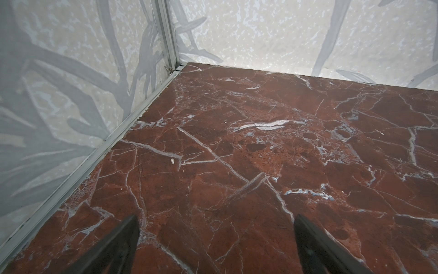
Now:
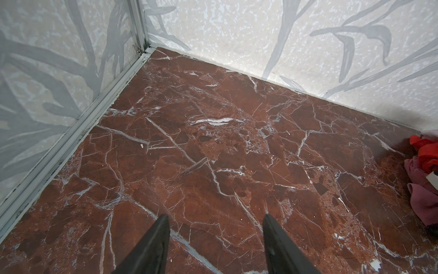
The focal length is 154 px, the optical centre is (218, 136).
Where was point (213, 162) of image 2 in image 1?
[274, 179]
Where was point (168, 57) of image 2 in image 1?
[199, 69]
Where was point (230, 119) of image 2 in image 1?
[286, 121]
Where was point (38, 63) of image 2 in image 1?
[66, 74]
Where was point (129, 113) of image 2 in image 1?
[158, 124]
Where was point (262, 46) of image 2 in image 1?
[310, 36]
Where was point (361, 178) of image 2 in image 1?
out of view
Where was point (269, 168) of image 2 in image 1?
[373, 186]
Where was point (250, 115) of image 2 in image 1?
[312, 114]
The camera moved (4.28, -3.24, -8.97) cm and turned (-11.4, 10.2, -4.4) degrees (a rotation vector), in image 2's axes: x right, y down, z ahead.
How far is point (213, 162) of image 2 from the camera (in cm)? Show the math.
Match in image 1: (274, 179)
Lens distortion: small
Corrected for the turn = (274, 179) rotated by (11.4, -10.2, 4.4) degrees = (241, 149)
Disparity in x = 241 - 213 = 28 px
Pixels from centre = 241 - 218 = 23 px
Depth = (focal length · move right - pixels from centre · move ahead) / disparity = (154 · 4.28 - 23 · (-8.97)) / 28 = (659.12 - (-206.31)) / 28 = 865.43 / 28 = 30.9 cm
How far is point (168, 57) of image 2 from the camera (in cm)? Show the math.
Match in image 1: (199, 69)
Lens distortion: small, but non-square pixels can throw off triangulation
Depth by eye ≈ 43.0 cm
